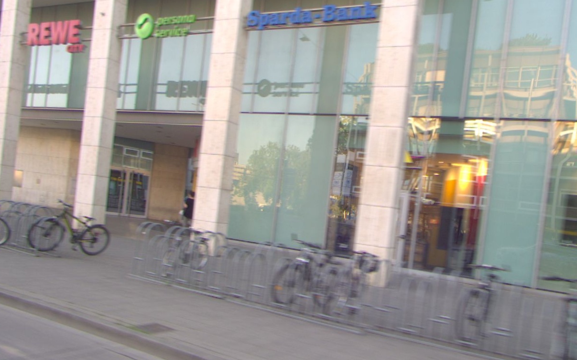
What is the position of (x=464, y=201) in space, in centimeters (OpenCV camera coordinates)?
(1971, 218, 5077)

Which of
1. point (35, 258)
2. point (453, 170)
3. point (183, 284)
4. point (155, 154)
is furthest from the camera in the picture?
point (155, 154)

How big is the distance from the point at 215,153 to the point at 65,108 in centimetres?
1211

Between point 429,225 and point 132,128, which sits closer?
point 429,225

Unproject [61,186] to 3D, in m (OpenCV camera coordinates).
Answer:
(-11.99, 0.43, 27.36)

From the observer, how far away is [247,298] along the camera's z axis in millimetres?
8042

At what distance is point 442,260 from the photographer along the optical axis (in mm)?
15884

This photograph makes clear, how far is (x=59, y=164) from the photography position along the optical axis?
27.5 meters

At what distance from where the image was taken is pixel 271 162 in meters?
16.8

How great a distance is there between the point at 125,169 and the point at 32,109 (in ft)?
17.0

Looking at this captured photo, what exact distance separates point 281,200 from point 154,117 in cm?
717

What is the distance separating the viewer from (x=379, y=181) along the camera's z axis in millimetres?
10999

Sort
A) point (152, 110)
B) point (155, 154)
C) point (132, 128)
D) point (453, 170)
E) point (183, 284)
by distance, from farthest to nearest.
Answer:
point (155, 154)
point (132, 128)
point (152, 110)
point (453, 170)
point (183, 284)

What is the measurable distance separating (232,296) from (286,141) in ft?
30.8

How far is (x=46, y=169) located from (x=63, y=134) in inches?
85.3

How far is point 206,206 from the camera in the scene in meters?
13.7

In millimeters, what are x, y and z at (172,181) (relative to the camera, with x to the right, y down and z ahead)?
(-6410, 161, 27857)

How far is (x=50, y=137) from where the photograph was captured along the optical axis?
92.0 feet

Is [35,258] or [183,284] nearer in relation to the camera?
[183,284]

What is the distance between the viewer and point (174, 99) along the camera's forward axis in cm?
1948

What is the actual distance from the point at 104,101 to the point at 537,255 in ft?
45.2

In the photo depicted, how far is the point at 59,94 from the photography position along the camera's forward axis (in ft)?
76.2
